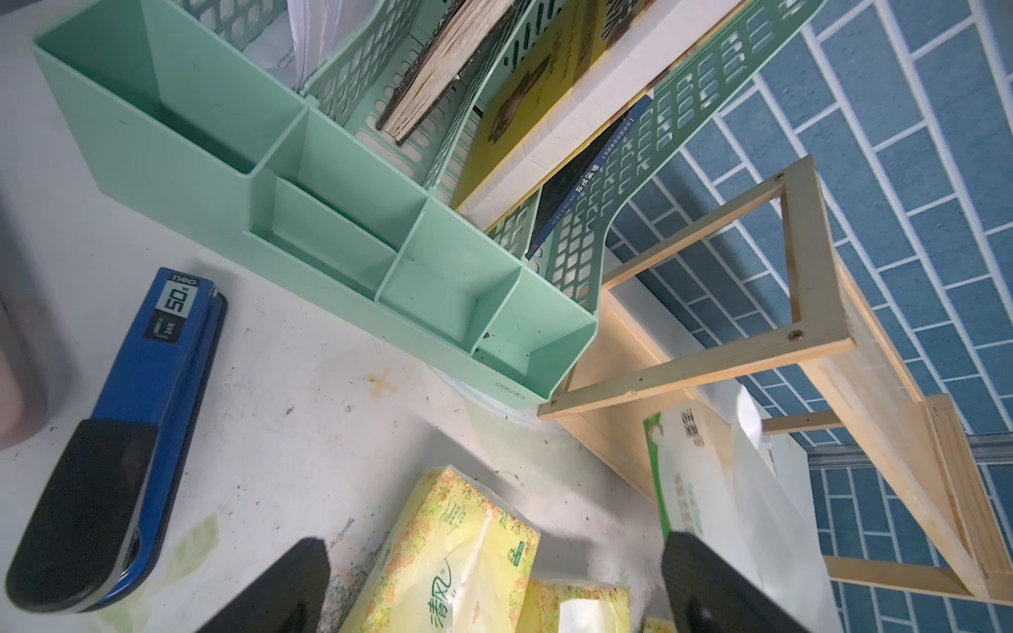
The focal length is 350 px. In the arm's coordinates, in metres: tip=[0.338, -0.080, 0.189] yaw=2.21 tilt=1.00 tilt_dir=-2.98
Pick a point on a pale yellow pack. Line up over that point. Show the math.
Pale yellow pack: pixel (448, 576)
Going straight down, the gripper lands at: (333, 510)
Offset right in the image ≈ 0.062 m
Offset up in the image ≈ -0.035 m
Image right, in the arm's axes = (cos(yaw), sin(yaw)) = (cos(2.21), sin(2.21)) = (-0.597, 0.803)
Image up, in the arm's axes = (-sin(yaw), cos(yaw)) = (-0.803, -0.597)
Move = offset right · image right + offset up · image up = 0.062 · (-0.597, 0.803) + (-0.035) · (-0.803, -0.597) = (-0.009, 0.071) m
Goal = tip + move = (0.338, -0.080) + (-0.009, 0.071) = (0.329, -0.009) m
Length of the move = √((-0.009)² + 0.071²) = 0.072 m
Already lined up (within 0.02 m)? 0.072 ≥ 0.02, so no
